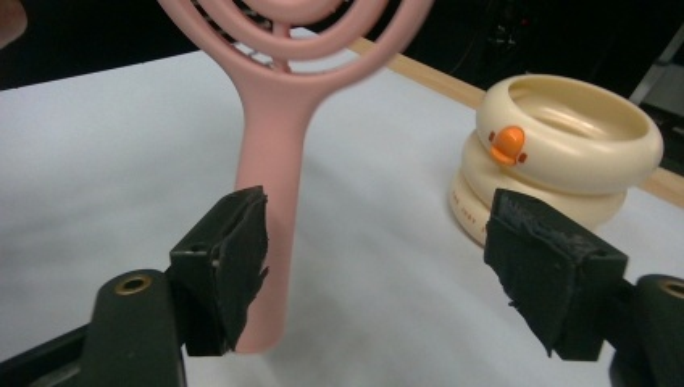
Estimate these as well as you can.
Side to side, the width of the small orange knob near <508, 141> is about 0.016m.
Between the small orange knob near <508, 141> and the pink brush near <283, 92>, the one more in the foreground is the pink brush.
